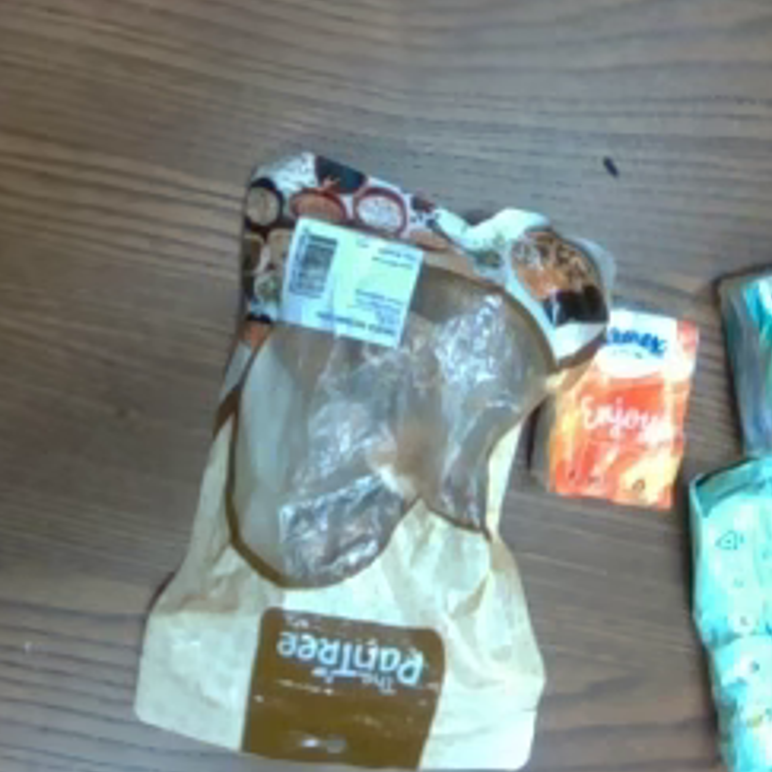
**Question:** In the frame, which way do you look from the white printed label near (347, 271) to find the tan bag near (341, 643): down or up?
**Answer:** Down

**Question:** At a 2.2 cm opening, is the white printed label too wide for the gripper fingers?
**Answer:** Yes

